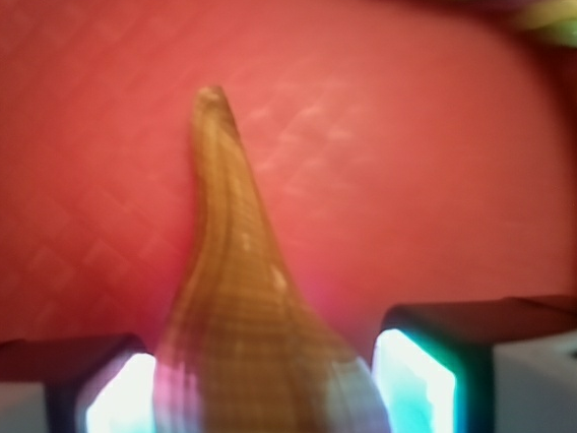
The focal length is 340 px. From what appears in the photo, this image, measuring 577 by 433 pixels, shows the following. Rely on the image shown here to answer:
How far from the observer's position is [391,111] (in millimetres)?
86

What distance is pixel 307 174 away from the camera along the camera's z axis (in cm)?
8.2

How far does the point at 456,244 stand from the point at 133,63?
9.2 cm

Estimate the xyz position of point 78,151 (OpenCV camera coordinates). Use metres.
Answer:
(-0.048, -0.015, 0.073)

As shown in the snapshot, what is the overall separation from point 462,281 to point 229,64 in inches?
3.18

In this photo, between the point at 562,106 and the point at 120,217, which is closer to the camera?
the point at 120,217

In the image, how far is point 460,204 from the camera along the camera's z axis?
8.9cm

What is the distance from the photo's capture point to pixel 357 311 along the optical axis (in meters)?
0.083

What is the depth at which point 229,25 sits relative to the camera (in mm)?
80

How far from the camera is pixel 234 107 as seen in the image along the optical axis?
0.079 m

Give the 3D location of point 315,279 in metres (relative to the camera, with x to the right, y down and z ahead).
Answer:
(0.007, 0.015, 0.081)

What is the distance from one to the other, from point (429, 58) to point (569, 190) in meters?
0.057

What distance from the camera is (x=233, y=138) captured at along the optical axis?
0.078m

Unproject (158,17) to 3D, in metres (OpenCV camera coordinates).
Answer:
(-0.031, -0.048, 0.077)

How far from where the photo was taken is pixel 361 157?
0.084 m

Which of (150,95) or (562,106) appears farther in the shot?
(562,106)

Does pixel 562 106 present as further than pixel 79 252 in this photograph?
Yes

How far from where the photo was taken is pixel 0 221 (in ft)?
0.225

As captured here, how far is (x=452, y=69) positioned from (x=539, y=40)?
3.2 cm

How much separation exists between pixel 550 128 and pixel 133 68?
11.5cm
